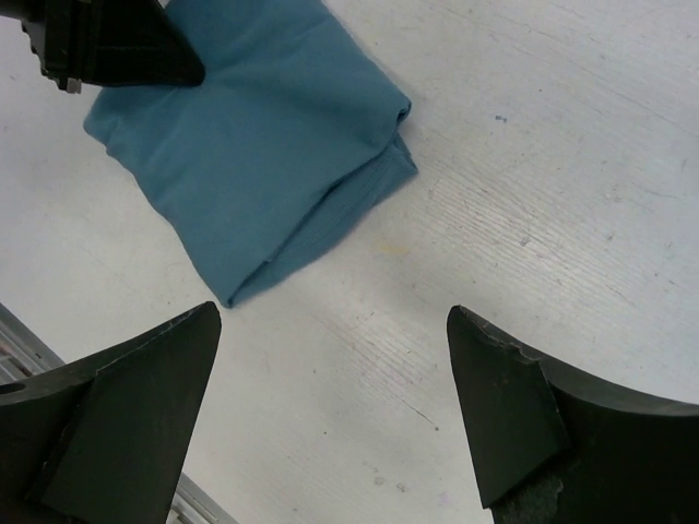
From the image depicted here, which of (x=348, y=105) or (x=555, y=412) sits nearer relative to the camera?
(x=555, y=412)

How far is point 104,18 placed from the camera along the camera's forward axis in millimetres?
238

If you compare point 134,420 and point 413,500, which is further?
point 413,500

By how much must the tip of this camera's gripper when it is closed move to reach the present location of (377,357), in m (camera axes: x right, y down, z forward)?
(0.025, 0.043, 0.139)

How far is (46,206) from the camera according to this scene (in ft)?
1.195

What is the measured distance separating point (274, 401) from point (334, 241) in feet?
0.405

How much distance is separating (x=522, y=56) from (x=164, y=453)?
0.916 ft

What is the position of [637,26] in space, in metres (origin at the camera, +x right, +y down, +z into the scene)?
(0.165, -0.139, 0.243)

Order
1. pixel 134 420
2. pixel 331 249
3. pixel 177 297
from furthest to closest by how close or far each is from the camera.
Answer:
pixel 177 297
pixel 331 249
pixel 134 420

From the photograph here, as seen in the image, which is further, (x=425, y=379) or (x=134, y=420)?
(x=425, y=379)

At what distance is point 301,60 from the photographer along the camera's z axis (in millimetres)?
286

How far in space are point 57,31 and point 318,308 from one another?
0.211 metres

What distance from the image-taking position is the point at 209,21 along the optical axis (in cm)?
30.4

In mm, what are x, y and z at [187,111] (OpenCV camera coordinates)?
(-120, -116, 315)

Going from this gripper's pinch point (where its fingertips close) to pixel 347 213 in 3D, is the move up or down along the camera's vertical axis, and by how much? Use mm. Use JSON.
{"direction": "up", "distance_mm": 54}

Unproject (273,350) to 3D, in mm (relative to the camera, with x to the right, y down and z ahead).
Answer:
(-55, 59, 308)

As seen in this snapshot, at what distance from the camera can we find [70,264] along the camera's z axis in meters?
0.358

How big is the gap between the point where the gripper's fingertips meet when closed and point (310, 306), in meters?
0.152

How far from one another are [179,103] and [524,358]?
31.1 cm

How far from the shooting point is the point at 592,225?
0.824ft

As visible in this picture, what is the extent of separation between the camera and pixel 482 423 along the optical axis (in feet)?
0.369

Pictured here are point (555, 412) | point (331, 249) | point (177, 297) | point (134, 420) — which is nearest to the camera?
point (555, 412)

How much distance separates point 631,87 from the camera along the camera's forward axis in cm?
24.4

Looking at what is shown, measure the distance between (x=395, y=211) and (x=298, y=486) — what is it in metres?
0.207

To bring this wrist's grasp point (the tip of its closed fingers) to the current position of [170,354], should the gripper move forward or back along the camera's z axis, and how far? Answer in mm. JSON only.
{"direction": "back", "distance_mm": 39}

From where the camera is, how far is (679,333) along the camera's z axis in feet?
0.787

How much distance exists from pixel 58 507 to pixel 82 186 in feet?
1.141
